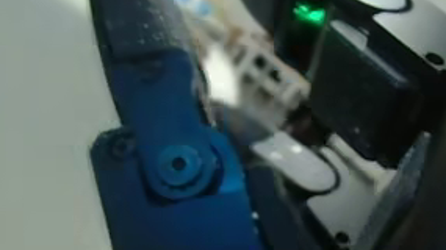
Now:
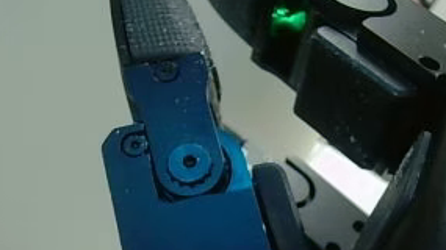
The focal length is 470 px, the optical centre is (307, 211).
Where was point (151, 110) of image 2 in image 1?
on the gripper
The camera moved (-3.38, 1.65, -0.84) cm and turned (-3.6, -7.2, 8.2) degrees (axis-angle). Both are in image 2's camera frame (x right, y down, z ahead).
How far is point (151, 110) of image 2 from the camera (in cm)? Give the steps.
Match in image 1: it moves with the camera, so can't triangulate
Depth ~ 7.5 cm
